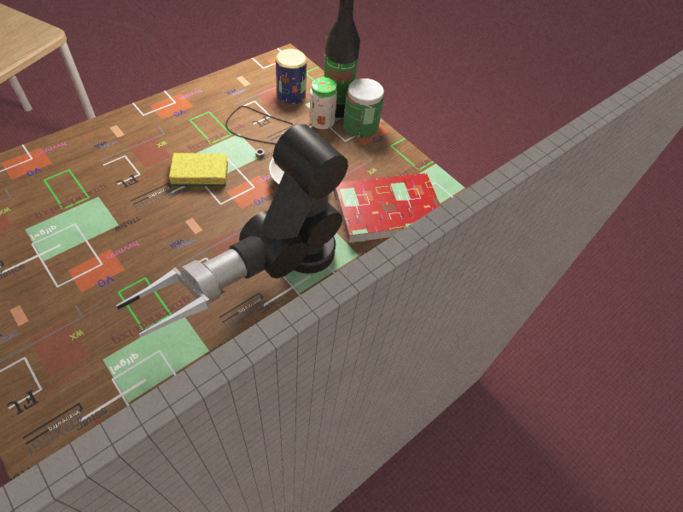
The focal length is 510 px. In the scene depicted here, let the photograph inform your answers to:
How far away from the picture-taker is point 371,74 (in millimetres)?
2368

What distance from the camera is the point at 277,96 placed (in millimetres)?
1259

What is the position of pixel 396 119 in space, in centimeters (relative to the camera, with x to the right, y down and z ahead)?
(23.9, -59.1, 219.5)

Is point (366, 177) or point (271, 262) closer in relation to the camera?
point (271, 262)

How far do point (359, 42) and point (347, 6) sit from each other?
85 mm

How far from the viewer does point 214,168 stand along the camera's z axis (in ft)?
3.534

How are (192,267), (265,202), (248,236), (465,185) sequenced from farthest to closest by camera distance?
1. (465,185)
2. (265,202)
3. (248,236)
4. (192,267)

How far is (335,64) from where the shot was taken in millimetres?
1128

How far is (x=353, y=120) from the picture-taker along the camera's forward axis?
1169 millimetres

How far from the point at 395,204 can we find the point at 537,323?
0.867 metres

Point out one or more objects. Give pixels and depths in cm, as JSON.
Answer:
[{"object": "sponge", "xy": [199, 170], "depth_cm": 107.1}, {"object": "jar", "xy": [323, 103], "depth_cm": 114.8}, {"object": "can", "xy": [291, 76], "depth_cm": 119.0}]

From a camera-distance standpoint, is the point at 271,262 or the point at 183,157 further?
the point at 183,157

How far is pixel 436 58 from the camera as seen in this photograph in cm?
248.7

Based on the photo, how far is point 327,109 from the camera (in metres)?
1.164

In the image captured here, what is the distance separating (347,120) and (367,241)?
329 mm

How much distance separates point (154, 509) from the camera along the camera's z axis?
34.7 cm

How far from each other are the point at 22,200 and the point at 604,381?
5.345 feet

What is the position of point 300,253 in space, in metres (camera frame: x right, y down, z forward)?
(-0.072, -0.005, 0.878)
